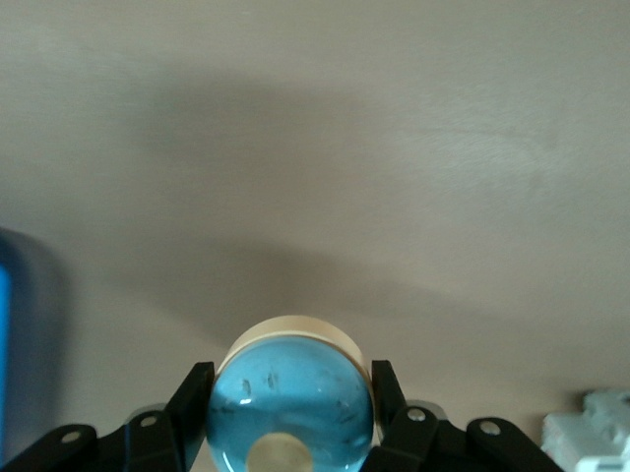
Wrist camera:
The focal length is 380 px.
**Question:** Report the depth value at the blue-domed bell. A rough figure will do.
**Answer:** The blue-domed bell sits about 12 centimeters away.

